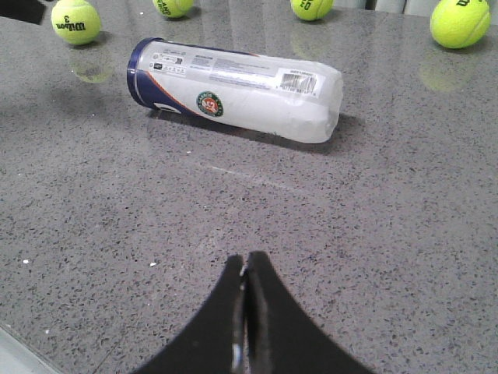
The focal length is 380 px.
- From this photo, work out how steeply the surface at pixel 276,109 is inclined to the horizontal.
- 73 degrees.
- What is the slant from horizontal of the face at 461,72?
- 0 degrees.
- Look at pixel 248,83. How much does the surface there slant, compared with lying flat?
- 43 degrees.
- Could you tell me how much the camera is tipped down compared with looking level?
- 44 degrees.
